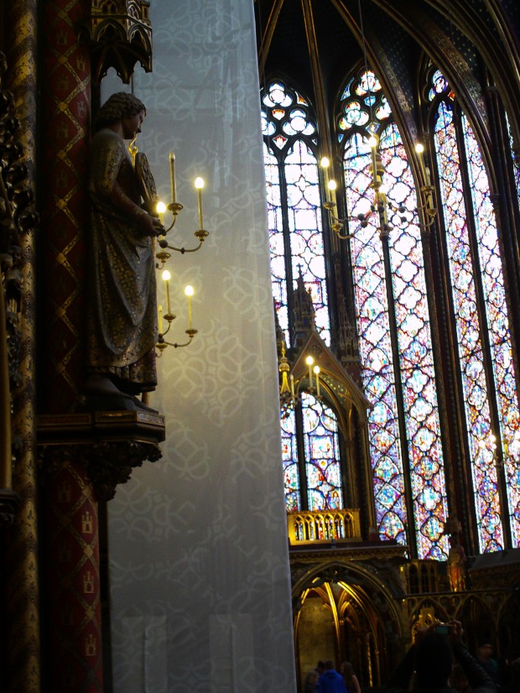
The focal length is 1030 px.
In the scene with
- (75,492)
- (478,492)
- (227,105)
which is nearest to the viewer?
(75,492)

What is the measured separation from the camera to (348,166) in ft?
73.7

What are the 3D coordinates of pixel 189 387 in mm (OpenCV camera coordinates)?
(-394, 227, 5728)

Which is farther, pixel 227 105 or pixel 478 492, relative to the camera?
pixel 478 492

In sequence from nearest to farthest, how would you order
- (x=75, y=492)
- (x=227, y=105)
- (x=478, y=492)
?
(x=75, y=492), (x=227, y=105), (x=478, y=492)

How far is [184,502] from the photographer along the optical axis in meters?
5.53

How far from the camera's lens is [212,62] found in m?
6.36

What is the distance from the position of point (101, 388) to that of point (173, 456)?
104cm

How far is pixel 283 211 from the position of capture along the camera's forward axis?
73.3 feet

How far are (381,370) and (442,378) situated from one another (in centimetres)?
134

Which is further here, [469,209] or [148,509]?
[469,209]

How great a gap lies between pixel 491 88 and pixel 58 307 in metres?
15.0

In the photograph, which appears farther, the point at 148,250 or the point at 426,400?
the point at 426,400

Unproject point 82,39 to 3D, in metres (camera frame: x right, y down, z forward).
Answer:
(-0.91, -1.58, 5.34)

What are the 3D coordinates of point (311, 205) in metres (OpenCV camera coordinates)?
(1.12, -3.05, 22.47)

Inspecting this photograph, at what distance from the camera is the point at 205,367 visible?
577 centimetres

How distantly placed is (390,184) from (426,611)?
9637mm

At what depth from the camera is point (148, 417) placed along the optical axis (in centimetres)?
463

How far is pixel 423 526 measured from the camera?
1986cm

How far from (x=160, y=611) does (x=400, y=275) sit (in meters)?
16.7

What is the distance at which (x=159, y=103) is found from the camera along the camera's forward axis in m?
6.27

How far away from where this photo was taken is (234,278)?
5.97 metres

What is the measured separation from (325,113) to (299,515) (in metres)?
9.33
